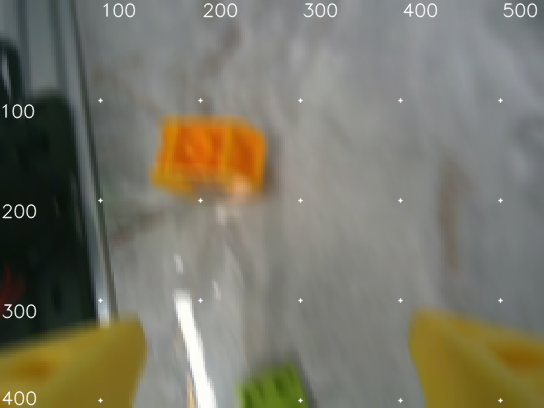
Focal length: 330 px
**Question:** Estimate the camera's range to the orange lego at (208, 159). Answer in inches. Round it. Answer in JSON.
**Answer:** {"answer_in": 7}

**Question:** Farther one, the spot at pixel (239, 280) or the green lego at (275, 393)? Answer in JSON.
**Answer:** {"answer": "spot at pixel (239, 280)"}

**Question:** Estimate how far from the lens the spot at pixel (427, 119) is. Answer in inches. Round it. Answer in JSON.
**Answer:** {"answer_in": 8}

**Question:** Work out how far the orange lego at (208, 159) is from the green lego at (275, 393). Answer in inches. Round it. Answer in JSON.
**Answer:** {"answer_in": 5}

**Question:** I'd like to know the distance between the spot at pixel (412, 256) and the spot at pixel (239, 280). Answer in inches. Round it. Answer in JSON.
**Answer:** {"answer_in": 4}

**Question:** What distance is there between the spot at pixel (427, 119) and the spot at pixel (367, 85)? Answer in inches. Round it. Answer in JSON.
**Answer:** {"answer_in": 2}

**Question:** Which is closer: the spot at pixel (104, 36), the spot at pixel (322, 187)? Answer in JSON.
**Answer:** {"answer": "spot at pixel (322, 187)"}

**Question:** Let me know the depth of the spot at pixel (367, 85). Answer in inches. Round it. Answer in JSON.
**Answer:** {"answer_in": 9}

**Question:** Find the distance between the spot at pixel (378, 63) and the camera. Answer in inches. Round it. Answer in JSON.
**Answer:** {"answer_in": 9}

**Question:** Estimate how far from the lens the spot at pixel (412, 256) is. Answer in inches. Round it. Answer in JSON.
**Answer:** {"answer_in": 7}

